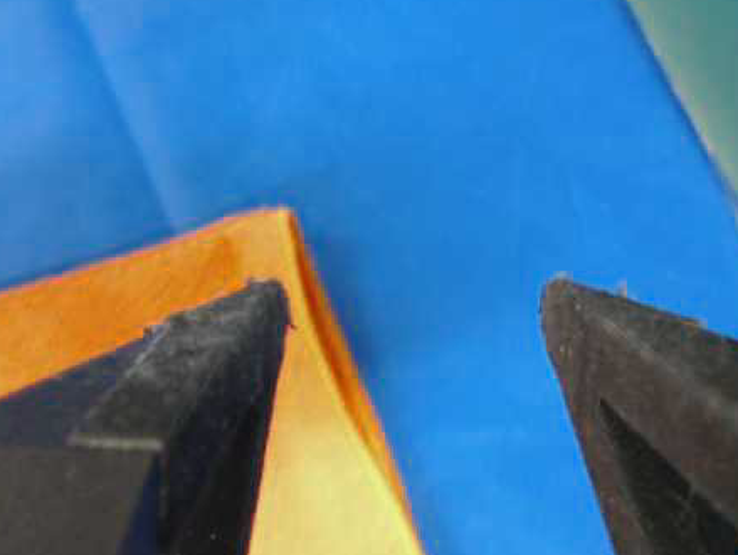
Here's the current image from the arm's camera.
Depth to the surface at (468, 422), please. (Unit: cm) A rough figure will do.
It's about 30 centimeters away.
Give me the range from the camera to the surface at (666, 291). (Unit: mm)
Looks like 329 millimeters.
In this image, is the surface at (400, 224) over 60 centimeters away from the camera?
Nope.
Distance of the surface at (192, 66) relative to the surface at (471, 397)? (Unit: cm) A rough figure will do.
They're about 13 centimeters apart.
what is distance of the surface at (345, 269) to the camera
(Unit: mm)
Depth: 317 millimeters.
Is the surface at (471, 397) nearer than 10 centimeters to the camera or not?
Nope.
